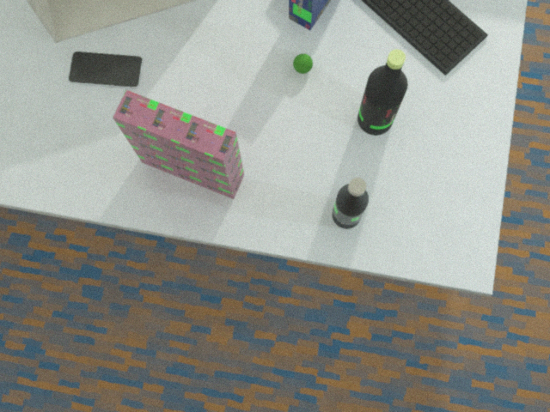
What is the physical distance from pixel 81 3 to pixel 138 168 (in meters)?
0.415

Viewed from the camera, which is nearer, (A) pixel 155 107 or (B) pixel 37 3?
(A) pixel 155 107

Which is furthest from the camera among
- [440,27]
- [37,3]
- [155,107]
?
[440,27]

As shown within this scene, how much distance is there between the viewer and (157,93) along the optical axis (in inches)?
61.50

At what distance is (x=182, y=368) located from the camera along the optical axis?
83.57 inches

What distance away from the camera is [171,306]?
2166 mm

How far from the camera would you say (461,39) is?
5.131ft

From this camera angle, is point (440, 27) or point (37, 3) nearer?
point (37, 3)

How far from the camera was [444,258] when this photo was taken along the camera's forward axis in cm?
147.1

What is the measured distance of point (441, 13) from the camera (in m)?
1.581

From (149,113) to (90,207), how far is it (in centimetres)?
34.0

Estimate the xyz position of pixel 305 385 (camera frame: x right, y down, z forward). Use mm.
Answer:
(89, 525, 2108)

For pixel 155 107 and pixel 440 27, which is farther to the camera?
pixel 440 27

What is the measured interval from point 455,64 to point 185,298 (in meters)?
1.072

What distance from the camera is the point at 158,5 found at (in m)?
1.603

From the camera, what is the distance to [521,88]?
7.597 feet

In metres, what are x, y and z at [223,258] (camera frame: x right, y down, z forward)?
(-0.159, 0.162, 2.198)

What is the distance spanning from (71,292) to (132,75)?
34.68 inches

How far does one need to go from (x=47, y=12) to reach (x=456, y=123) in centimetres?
92.0

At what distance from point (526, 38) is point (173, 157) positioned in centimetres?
148.0

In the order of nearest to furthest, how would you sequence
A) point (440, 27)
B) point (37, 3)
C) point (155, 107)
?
point (155, 107) < point (37, 3) < point (440, 27)

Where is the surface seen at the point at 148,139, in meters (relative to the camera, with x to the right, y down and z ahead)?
(-0.231, -0.122, 1.307)

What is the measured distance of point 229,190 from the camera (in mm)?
1442
